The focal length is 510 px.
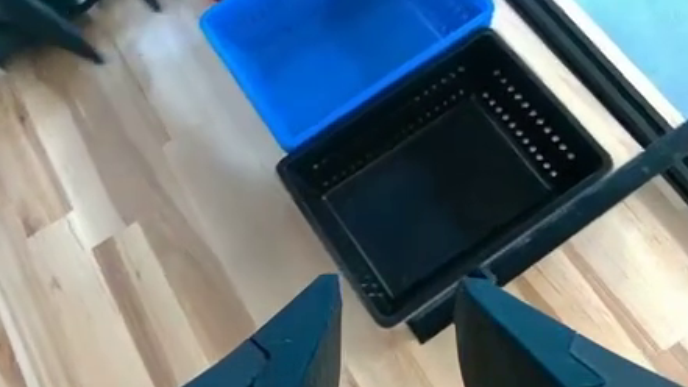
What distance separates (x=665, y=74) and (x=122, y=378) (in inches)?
55.57

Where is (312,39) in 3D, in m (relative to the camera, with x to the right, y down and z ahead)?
(-0.024, -0.119, 0.397)

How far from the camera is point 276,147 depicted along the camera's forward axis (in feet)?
1.374

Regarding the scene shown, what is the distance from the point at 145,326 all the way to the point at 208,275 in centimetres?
6.1

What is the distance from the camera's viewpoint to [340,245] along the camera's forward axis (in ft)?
0.952

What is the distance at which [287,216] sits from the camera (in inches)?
15.76

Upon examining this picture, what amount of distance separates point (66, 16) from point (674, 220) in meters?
0.541

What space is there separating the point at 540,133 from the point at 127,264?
12.75 inches

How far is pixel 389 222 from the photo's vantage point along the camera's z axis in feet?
1.205

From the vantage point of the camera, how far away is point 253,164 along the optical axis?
417 millimetres

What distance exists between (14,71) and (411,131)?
37.4cm

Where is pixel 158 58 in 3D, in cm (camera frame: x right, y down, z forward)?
(-16.6, -12.0, 45.7)

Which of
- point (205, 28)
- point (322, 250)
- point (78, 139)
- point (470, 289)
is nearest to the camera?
point (470, 289)

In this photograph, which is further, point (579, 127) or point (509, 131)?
point (509, 131)

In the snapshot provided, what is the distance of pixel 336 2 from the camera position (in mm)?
400

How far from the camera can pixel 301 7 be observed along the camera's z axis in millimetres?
383

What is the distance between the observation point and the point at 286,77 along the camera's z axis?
15.53 inches

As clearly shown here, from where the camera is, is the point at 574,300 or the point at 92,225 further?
the point at 92,225

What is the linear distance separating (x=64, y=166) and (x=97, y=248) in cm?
8.3

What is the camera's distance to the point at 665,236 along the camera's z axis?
0.363 metres

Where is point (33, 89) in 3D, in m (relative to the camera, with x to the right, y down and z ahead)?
(-0.281, -0.094, 0.463)

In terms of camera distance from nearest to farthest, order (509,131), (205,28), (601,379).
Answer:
(601,379), (205,28), (509,131)

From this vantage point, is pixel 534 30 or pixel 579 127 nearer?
pixel 579 127
